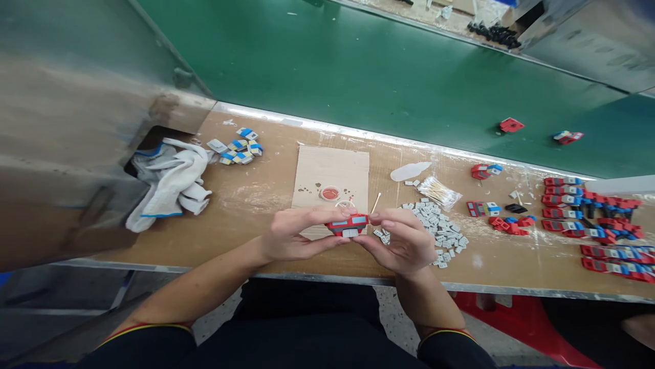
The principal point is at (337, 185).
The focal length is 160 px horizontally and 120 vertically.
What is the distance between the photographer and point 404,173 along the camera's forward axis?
328mm

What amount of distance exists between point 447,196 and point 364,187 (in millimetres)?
192

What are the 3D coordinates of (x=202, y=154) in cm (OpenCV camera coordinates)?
(-23.7, -7.3, 28.2)

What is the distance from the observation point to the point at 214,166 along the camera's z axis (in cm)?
31.2

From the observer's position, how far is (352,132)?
0.382 metres

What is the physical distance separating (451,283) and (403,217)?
0.330m

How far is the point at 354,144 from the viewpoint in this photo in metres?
0.372

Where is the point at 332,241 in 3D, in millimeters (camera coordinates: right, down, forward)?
(-5, 82, 177)

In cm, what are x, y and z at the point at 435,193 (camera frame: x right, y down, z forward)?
(22.3, 2.5, 36.2)

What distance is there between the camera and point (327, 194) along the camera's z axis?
326 millimetres

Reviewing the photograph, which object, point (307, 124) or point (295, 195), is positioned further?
point (307, 124)

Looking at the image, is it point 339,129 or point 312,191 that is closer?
point 312,191

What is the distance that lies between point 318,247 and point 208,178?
27.9 centimetres

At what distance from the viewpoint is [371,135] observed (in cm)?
38.8

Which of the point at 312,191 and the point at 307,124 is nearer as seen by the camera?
the point at 312,191

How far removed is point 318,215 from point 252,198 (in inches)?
8.02

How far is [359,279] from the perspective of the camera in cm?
30.5

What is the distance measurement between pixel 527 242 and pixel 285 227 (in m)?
0.584

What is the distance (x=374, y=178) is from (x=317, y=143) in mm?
162

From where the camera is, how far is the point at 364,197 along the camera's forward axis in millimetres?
339

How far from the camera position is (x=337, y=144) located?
36.5cm
